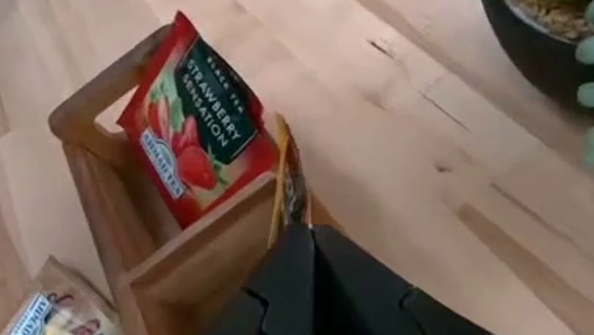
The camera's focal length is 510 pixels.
Q1. Q: distance between the point at (549,205) and the strawberry sachet located at (197,122)?
A1. 13.1 cm

Q2. What's the camera depth reading for the strawberry sachet located at (197,122)?
A2. 18.9 cm

Q3. From this vantage point, how far off is the point at (447,105)?
A3. 21.8 cm

Q4. Which lies at a shorter distance from the camera: the point at (547,127) or the point at (22,64)?
A4. the point at (547,127)

Q5. What is the depth value of the point at (549,205)?
A5. 18.6 cm

Q6. Range to the point at (490,80)?
A6. 21.7 cm

